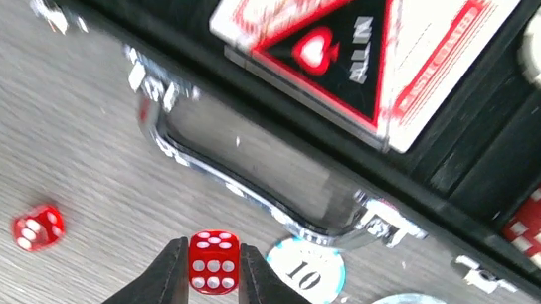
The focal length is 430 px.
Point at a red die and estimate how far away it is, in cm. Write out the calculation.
Position in the image: (214, 243)
Opposite edges: (214, 230), (214, 294)
Apparent span = 294 - 230 = 64 px
Real span: about 2.2 cm
Depth = focal length * real span / apparent span = 430 * 2.2 / 64 = 14.8 cm
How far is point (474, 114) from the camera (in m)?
0.167
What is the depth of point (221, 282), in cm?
14.5
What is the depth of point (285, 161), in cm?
19.9
